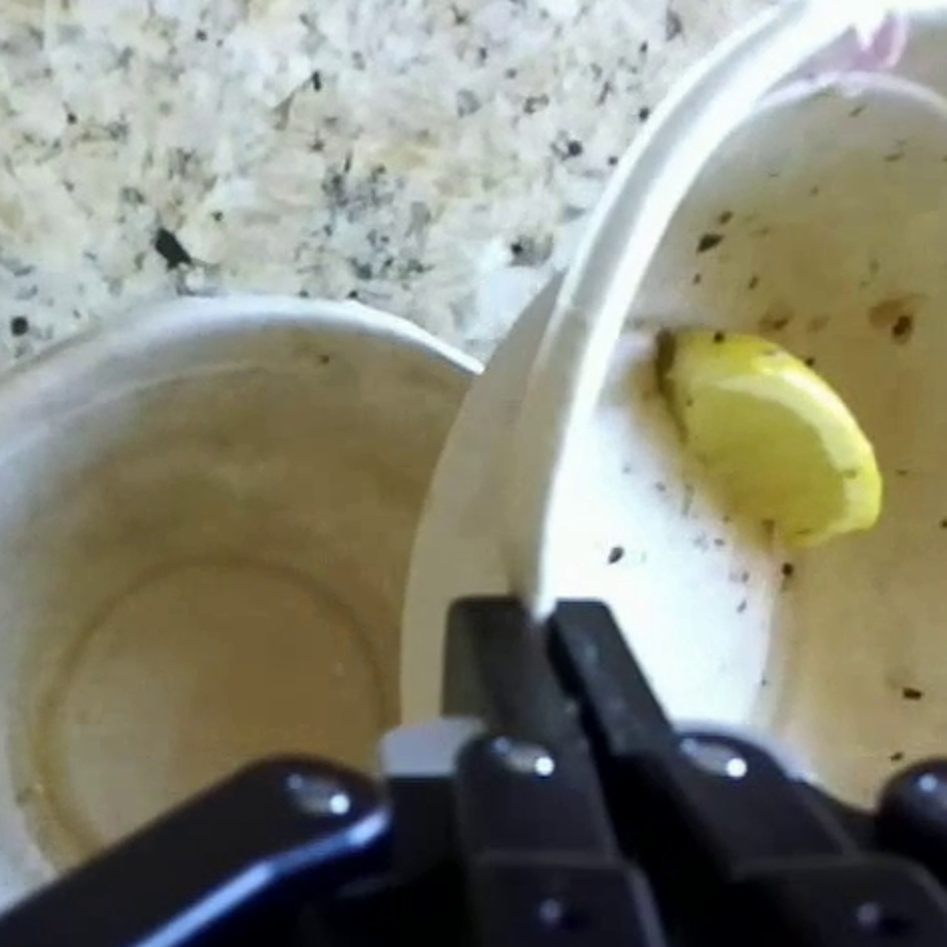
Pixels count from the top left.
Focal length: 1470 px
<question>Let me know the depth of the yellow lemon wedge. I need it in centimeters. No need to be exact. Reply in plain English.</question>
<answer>Maybe 24 cm.</answer>
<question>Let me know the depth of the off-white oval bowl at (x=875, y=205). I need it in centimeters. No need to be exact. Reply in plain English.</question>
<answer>Maybe 23 cm.</answer>
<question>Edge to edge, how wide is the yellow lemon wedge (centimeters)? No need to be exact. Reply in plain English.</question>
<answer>About 2 cm.</answer>
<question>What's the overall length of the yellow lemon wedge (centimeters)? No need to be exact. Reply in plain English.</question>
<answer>4 cm or so.</answer>
